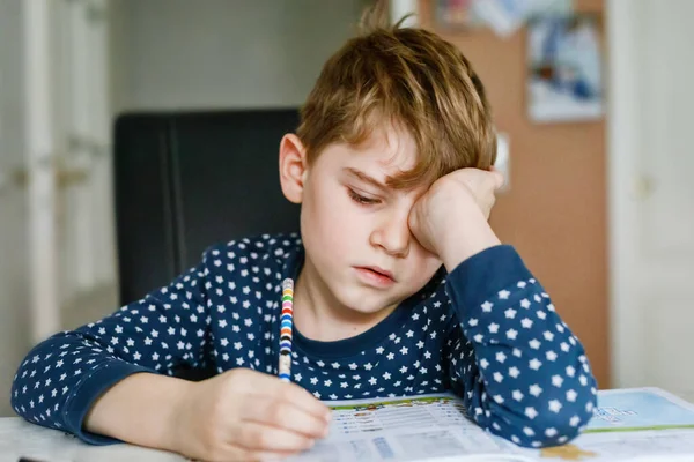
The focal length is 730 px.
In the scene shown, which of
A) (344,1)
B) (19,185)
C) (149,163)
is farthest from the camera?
(344,1)

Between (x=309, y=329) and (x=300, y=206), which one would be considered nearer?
(x=309, y=329)

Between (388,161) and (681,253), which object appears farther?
(681,253)

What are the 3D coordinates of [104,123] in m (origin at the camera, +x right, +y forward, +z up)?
(-1.11, 3.36, 0.50)

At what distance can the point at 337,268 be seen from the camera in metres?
0.82

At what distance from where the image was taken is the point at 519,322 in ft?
2.19

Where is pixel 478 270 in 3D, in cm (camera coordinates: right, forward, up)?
(12, 69, -4)

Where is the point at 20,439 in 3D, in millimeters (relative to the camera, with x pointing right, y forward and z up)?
(-306, 685, -195)

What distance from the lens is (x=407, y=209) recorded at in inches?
31.1

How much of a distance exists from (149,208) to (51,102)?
1555 mm

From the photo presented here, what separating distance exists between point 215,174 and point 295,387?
0.64 meters

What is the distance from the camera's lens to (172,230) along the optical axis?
45.4 inches

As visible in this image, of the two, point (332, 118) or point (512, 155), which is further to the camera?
point (512, 155)

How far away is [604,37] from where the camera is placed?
8.27ft

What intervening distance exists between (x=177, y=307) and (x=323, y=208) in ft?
0.81

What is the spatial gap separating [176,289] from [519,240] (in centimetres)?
171

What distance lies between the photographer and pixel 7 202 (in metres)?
2.13

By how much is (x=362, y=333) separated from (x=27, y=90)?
1.83 meters

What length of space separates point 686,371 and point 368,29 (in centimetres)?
208

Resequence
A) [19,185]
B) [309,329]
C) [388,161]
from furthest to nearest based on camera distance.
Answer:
[19,185], [309,329], [388,161]

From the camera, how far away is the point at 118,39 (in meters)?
3.61

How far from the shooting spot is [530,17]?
2.47 m

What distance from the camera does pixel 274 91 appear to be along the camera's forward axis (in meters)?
3.78
